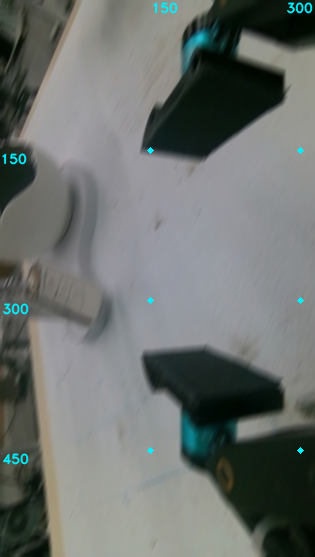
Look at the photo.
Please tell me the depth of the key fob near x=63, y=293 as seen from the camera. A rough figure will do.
Looks like 10 inches.
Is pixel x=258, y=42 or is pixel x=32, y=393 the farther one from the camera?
Probably pixel x=32, y=393.
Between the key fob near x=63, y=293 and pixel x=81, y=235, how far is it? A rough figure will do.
Around 4 inches.
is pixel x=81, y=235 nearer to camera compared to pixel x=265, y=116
no
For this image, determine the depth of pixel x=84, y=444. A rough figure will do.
11 inches.
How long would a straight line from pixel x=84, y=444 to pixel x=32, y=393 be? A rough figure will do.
Approximately 76 inches.
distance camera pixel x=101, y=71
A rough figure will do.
Depth: 15 inches.
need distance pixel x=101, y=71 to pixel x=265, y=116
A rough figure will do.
Looks like 11 inches.
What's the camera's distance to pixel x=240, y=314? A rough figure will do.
It's 7 inches away.
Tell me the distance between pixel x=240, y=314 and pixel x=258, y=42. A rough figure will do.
About 7 inches, straight-line.
